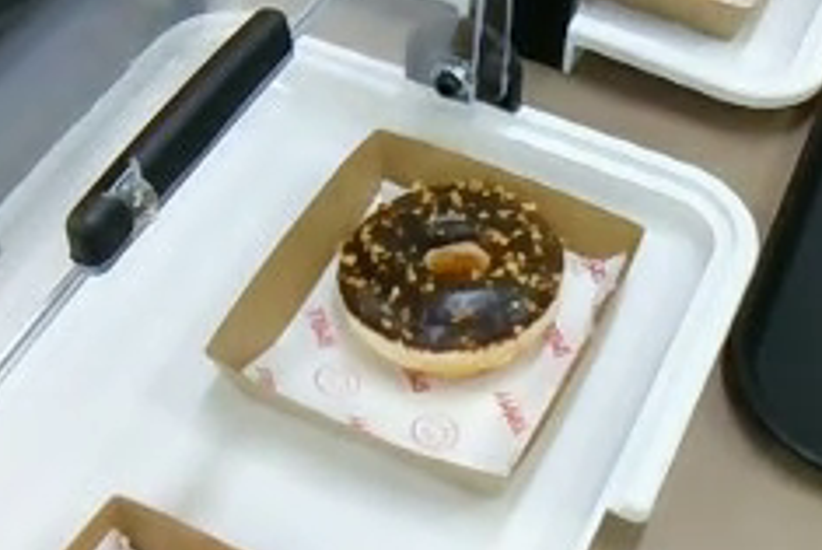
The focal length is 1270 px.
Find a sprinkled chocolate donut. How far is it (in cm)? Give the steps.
Pixel: (449, 275)
Edges: (341, 280), (561, 280)
Size in the image = 561 - 341 = 220 px
True size ≈ 9.0 cm
Distance from the camera = focal length · true size / size in the image = 1270 · 9.0 / 220 = 52.0 cm
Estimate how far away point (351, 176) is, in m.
0.549
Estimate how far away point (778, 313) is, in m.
0.554
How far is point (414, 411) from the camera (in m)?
0.494
